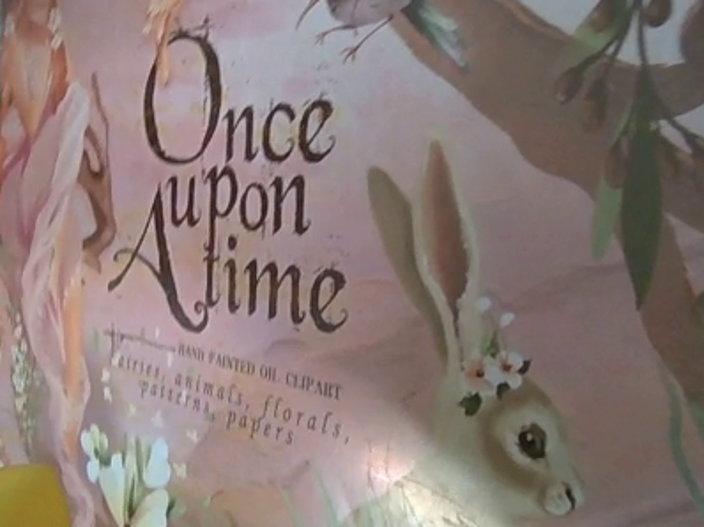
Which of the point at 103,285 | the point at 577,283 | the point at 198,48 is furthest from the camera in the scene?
the point at 103,285

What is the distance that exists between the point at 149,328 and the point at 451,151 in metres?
0.08

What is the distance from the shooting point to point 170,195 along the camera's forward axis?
0.14m

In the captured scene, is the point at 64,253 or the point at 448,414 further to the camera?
the point at 64,253

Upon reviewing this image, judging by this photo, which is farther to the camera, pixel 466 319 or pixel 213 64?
pixel 213 64

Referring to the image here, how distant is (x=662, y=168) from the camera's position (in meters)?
0.08

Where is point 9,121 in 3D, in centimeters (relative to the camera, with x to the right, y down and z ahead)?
(-9.1, -3.8, 18.9)

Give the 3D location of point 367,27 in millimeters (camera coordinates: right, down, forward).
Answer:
(2, -38, 109)

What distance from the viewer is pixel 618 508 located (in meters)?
0.09

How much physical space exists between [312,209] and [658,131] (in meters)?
0.06

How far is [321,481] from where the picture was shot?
118 mm

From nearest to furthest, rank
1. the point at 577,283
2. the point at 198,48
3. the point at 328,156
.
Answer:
the point at 577,283 < the point at 328,156 < the point at 198,48

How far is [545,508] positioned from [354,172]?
5.7cm

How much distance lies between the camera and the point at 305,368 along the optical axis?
12.0 centimetres

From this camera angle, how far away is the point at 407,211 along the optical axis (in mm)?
105

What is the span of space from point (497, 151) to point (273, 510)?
0.245 ft

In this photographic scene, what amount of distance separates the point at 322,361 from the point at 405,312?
0.02 metres

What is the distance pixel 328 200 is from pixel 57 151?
0.296ft

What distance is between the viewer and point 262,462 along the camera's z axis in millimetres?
127

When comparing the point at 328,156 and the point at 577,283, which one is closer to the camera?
the point at 577,283

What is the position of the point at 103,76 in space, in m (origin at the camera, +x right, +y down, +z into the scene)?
(-0.056, -0.042, 0.159)

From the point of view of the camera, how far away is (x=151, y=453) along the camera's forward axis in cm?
15.0

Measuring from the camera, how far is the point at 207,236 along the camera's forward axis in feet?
0.45
